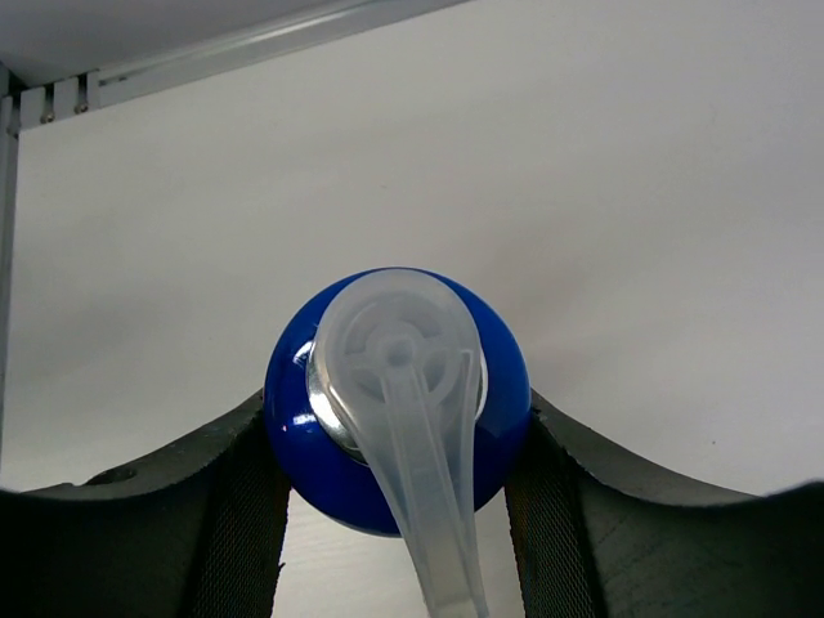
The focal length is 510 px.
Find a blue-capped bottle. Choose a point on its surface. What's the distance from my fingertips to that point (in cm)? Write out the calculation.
Where the fingertips would meet: at (399, 381), depth ≈ 14.9 cm
Blue-capped bottle: at (395, 392), depth ≈ 8.6 cm
Ahead = object depth - fingertip depth = 8.6 - 14.9 = -6.3 cm
Right of the fingertips ≈ 0.1 cm
Down from the fingertips ≈ -0.7 cm
Total distance = √(ahead² + right² + down²) = √((-6.3)² + 0.1² + (-0.7)²) = 6.3 cm
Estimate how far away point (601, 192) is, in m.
0.299
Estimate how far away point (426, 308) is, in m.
0.096
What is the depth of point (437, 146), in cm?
32.6
